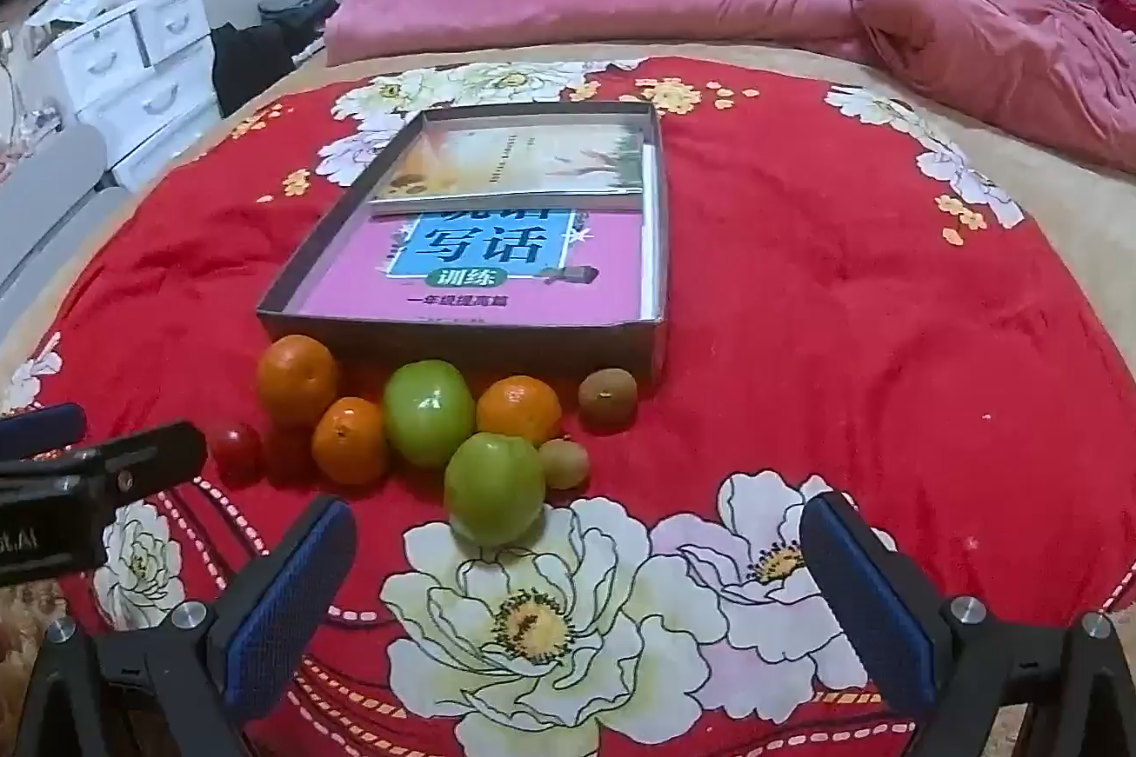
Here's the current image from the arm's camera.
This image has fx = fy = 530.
If I drew a straight line from the big green fruit at (430, 408) to the small brown kiwi at (609, 395), how long would it be? Answer: Approx. 0.078 m.
The grey cardboard tray at (632, 344) and the pink quilt at (946, 50): which one is nearer to the camera? Answer: The grey cardboard tray.
Exceeds 0.062 m in width: the small brown kiwi at (609, 395)? Answer: Nope.
What distance separates the small brown kiwi at (609, 395) from the camera? Answer: Approx. 0.235 m.
